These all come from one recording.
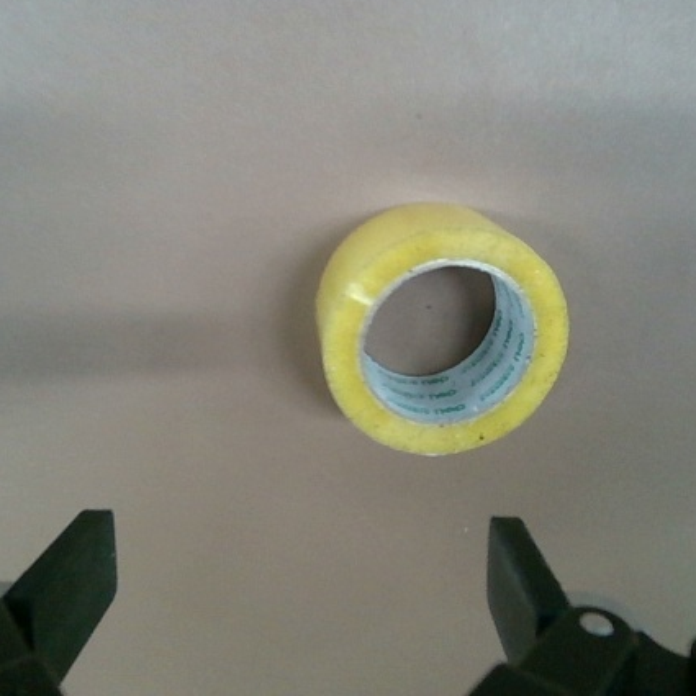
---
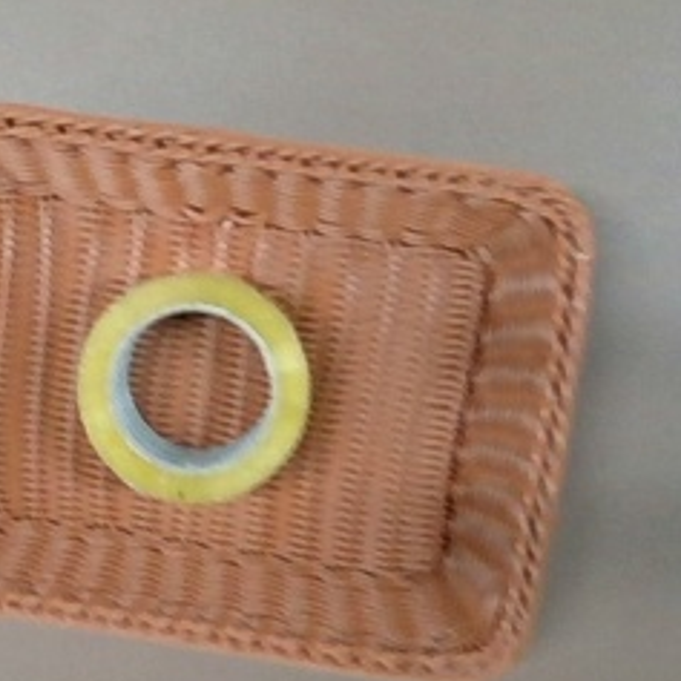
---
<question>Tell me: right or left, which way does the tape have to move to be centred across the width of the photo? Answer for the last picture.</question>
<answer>Right</answer>
